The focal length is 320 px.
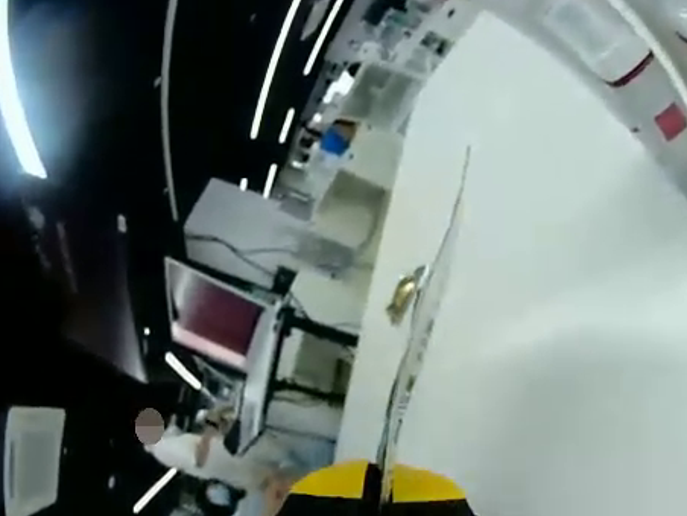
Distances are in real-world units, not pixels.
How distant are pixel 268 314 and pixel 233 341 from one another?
0.186m

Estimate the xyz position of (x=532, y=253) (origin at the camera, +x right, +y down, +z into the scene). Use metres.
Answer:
(0.137, -0.008, 0.207)

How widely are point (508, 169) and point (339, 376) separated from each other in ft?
6.508

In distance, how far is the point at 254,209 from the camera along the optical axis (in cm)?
436.1

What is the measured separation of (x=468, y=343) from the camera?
9.38 inches

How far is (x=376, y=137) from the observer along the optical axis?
2.491 meters

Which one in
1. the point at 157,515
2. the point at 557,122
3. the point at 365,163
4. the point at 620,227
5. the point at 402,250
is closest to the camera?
the point at 620,227

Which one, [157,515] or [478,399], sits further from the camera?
[157,515]

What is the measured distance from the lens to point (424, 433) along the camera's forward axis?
0.238 meters

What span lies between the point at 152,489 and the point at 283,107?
5.960m

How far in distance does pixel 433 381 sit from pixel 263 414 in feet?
1.025

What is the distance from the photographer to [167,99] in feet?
8.861

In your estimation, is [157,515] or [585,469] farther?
[157,515]

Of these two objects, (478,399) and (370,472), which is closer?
(370,472)

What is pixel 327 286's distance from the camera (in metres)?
2.114

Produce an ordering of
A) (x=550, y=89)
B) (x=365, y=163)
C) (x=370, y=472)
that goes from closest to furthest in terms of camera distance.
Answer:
(x=370, y=472) → (x=550, y=89) → (x=365, y=163)

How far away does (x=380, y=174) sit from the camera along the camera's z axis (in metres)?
2.836

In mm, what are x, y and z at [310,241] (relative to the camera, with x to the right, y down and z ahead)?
(-428, -224, 4227)

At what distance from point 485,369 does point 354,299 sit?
1941mm

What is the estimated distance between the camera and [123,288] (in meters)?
0.527

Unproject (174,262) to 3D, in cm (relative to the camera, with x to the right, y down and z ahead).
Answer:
(-32.6, -0.4, 56.0)

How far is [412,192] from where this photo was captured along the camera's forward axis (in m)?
0.542

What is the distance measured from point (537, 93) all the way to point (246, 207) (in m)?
4.392
